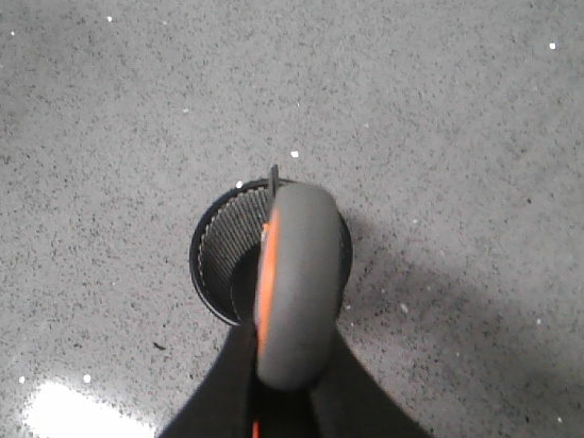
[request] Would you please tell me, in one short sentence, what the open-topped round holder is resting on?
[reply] It is resting on a grey speckled surface.
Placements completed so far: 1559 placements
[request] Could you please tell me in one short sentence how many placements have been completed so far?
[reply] So far, 1559 placements have been completed.
[request] how far the spot @ (300, 269) from pixel (44, 286)
[reply] 14.0 inches
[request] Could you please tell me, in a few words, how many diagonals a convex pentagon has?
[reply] Five diagonals
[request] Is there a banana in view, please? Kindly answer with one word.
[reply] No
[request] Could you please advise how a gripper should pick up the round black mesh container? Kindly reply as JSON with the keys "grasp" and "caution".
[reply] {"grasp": "pinch the rim gently or hold the sides evenly", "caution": "keep it upright and avoid squeezing hard enough to bend the mesh"}
[request] What's the camera depth reading for the spot @ (300, 269)?
[reply] 3.1 inches
[request] In this picture, how far from the camera is pixel (44, 286)?
[reply] 15.0 inches
